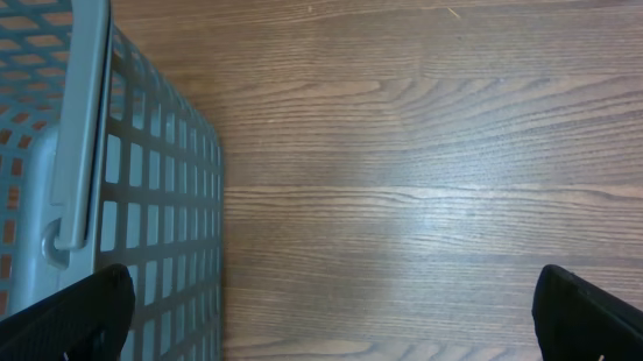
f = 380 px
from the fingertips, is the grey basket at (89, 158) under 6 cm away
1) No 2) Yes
1)
